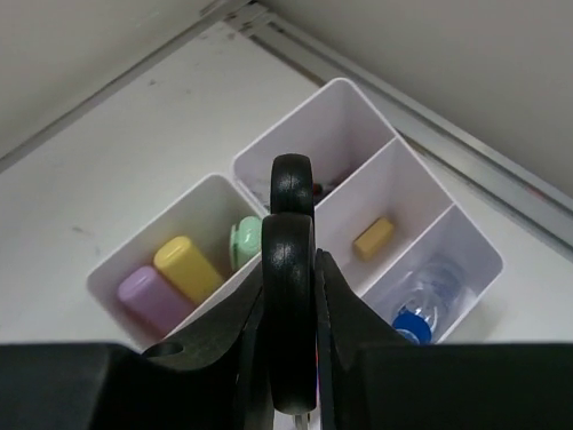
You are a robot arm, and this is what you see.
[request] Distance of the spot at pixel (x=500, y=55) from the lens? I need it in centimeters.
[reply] 37.0 cm
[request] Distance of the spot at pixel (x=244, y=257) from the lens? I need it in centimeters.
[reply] 25.7 cm
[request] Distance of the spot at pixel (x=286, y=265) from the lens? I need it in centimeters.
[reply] 9.4 cm
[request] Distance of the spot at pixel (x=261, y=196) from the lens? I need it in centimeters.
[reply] 26.1 cm
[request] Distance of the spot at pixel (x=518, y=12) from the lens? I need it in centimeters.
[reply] 33.5 cm
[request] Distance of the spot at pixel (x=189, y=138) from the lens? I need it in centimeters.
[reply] 44.6 cm
